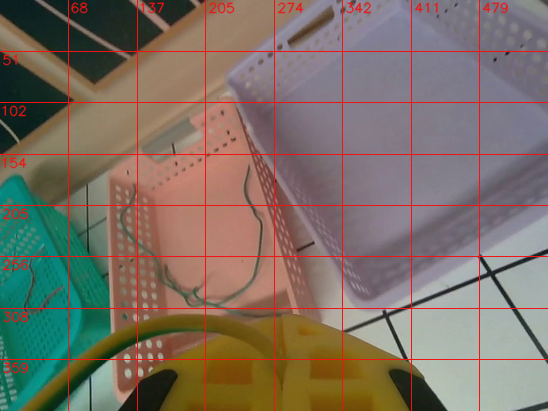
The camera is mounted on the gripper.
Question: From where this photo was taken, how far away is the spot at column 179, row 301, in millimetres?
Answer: about 431 millimeters

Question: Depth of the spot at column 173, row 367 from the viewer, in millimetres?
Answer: about 65 millimeters

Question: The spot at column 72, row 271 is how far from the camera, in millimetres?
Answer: about 434 millimeters

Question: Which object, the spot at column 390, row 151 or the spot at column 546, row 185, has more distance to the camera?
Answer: the spot at column 390, row 151

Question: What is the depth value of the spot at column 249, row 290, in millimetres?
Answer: about 394 millimeters

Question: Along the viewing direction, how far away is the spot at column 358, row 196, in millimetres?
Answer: about 375 millimeters

